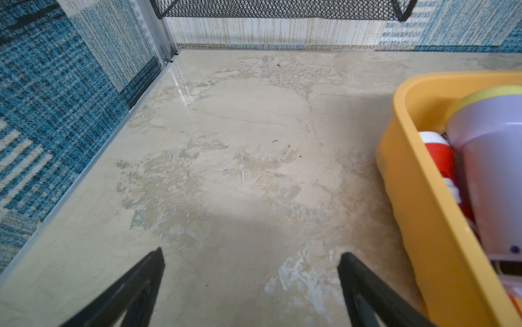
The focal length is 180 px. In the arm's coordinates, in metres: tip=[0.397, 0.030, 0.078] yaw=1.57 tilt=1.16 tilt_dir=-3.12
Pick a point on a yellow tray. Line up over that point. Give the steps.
Yellow tray: at (466, 299)
Spot straight below the gripper: (258, 281)
Error right in the picture ~ 0.097 m
Error up in the picture ~ -0.015 m
Picture right, in the arm's axes = (cos(yaw), sin(yaw)) = (cos(1.57), sin(1.57)) = (0.001, 1.000)
Picture up, in the arm's axes = (-sin(yaw), cos(yaw)) = (-1.000, 0.001)
Move = error right * picture right + error up * picture up = 0.097 * (0.001, 1.000) + (-0.015) * (-1.000, 0.001) = (0.015, 0.097) m
Target = tip + move = (0.397, 0.030) + (0.015, 0.097) = (0.412, 0.127) m
Distance to move = sqrt(0.015**2 + 0.097**2) = 0.098 m
Lined up before moving (within 0.02 m)? 0.098 >= 0.02, so no
